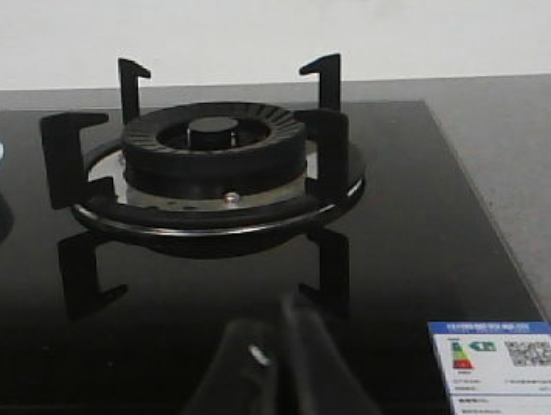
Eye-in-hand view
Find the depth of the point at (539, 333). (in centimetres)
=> roughly 29.4cm
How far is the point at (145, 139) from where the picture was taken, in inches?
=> roughly 17.2in
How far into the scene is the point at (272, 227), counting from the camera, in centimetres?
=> roughly 38.4cm
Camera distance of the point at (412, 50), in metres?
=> roughly 0.711m
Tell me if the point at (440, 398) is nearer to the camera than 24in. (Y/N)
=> Y
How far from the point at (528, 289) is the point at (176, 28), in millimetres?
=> roughly 479mm
